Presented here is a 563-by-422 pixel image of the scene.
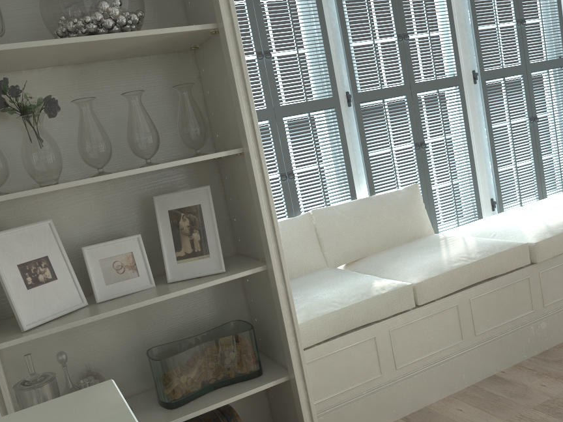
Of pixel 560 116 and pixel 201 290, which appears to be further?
pixel 560 116

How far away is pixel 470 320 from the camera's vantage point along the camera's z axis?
9.51ft

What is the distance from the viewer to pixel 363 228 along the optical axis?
10.9ft

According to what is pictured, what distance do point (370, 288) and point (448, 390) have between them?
0.69 meters

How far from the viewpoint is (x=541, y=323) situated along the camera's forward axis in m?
3.11

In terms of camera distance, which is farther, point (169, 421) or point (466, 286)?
point (466, 286)

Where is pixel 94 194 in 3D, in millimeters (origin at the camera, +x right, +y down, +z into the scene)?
(-664, -59, 2052)

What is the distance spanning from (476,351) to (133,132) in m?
2.03

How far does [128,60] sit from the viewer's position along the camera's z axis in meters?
2.09

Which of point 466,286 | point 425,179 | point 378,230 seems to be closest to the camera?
point 466,286

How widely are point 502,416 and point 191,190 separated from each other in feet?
5.67

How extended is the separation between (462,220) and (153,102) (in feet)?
8.01

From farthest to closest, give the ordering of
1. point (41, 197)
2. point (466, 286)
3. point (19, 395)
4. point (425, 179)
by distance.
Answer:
point (425, 179) → point (466, 286) → point (41, 197) → point (19, 395)

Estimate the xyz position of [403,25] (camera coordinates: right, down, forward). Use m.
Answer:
(0.75, -1.14, 3.58)

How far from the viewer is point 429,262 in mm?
2942

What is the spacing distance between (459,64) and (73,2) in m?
2.73

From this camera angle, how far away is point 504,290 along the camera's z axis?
3.00 meters

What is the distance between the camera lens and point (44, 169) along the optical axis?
180 centimetres

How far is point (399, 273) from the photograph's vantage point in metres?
2.91

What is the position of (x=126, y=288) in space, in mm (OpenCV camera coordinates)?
(-523, 261, 1947)

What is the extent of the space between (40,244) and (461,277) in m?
1.95

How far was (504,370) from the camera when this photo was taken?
3.00m

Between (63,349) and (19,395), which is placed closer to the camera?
(19,395)
